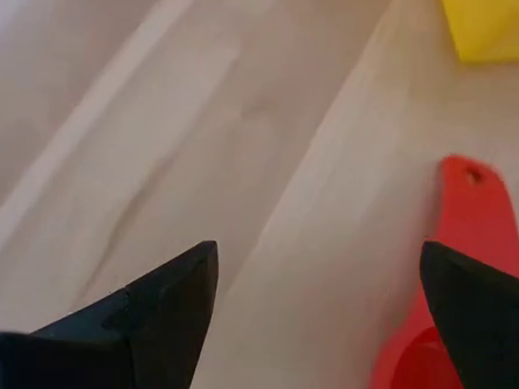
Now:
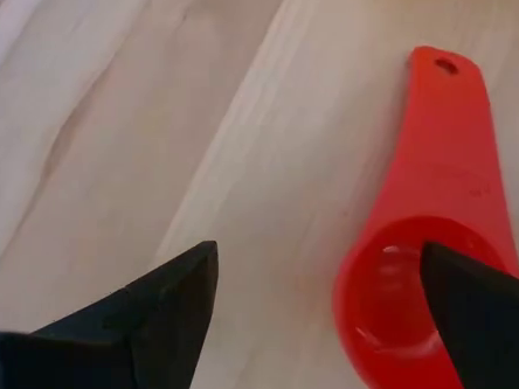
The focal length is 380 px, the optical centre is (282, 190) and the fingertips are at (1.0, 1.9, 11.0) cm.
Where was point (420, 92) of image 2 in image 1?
[451, 194]
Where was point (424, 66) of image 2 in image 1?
[454, 171]
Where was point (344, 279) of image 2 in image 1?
[389, 371]
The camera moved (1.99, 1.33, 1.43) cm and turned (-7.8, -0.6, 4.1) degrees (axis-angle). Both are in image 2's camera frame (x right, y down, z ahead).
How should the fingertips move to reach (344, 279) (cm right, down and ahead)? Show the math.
Same point in image 1: (389, 371)
Lens distortion: small
Corrected for the turn = (389, 371) rotated by (7.8, 0.6, -4.1) degrees = (398, 304)
Parallax in x = 398 - 344 = 54 px
Pixels from centre = 398 - 282 = 116 px
Depth = (focal length * move right - pixels from centre * move ahead) / parallax = (380 * 1.99 - 116 * 1.43) / 54 = (756.2 - 165.88) / 54 = 590.32 / 54 = 10.9 cm
Right of the camera = (x - centre x) * depth / focal length = (344 - 282) * 10.9 / 380 = 1.8 cm
Down from the camera = (y - centre y) * depth / focal length = (279 - 190) * 10.9 / 380 = 2.6 cm
From the fingertips = (right, down, depth) - fingertips = (1.8, 2.6, 10.9) - (1.0, 1.9, 11.0) = (0.8, 0.7, -0.1) cm
Between the fingers? yes
